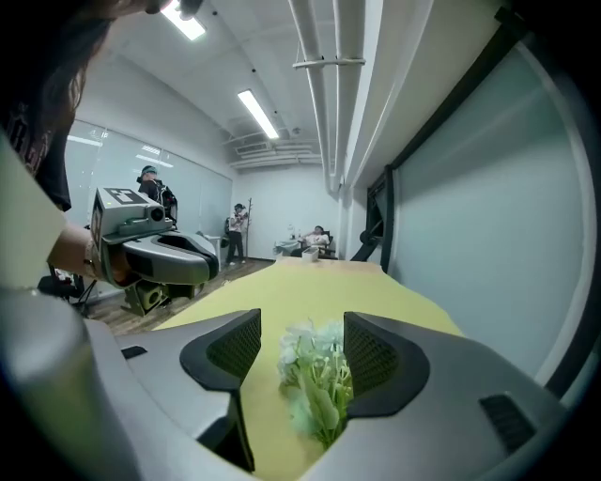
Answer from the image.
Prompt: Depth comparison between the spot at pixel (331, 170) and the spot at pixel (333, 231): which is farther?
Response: spot at pixel (333, 231)

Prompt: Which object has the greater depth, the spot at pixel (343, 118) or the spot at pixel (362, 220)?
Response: spot at pixel (362, 220)

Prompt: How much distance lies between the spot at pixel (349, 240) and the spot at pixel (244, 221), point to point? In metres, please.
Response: 2.72

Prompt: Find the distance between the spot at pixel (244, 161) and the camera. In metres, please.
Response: 3.37

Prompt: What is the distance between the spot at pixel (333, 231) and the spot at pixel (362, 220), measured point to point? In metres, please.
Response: 1.14

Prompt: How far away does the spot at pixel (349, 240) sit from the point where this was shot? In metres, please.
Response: 2.58

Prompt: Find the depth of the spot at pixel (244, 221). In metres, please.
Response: 3.66

